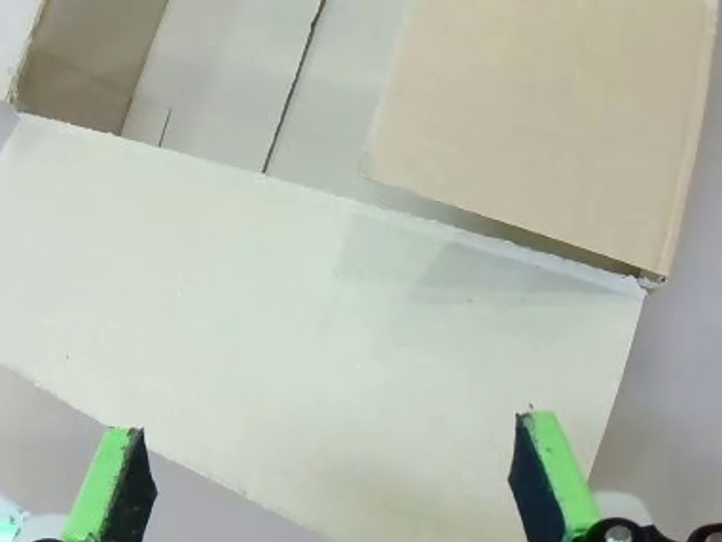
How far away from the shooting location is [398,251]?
0.913ft

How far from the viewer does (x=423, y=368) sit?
0.843 feet

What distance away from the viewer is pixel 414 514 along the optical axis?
233mm

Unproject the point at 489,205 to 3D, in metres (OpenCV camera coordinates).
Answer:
(0.046, -0.023, 0.243)

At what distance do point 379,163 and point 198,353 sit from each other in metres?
0.108

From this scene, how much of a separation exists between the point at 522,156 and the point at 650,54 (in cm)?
6.9

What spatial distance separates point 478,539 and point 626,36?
19.3cm

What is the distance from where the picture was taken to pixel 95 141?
337 millimetres

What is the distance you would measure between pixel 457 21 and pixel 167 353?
0.177 metres

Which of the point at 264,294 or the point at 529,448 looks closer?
the point at 529,448

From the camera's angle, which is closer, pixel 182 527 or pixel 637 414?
pixel 637 414

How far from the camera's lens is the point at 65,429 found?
17.67 inches

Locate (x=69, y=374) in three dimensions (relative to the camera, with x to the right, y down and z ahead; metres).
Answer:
(-0.127, 0.046, 0.280)

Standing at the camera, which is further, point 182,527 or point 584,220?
point 182,527

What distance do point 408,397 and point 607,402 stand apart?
0.243 ft

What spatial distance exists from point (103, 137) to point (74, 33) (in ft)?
0.331

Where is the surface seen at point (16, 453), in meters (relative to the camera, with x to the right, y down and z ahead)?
(-0.258, 0.142, 0.461)

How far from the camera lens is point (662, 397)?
33.4 centimetres

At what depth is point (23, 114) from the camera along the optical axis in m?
0.363

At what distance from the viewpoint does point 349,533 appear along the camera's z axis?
23.3cm

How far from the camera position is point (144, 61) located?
452mm

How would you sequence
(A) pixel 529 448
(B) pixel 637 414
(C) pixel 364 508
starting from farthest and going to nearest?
(B) pixel 637 414 → (C) pixel 364 508 → (A) pixel 529 448

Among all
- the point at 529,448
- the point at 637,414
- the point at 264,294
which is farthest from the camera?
the point at 637,414
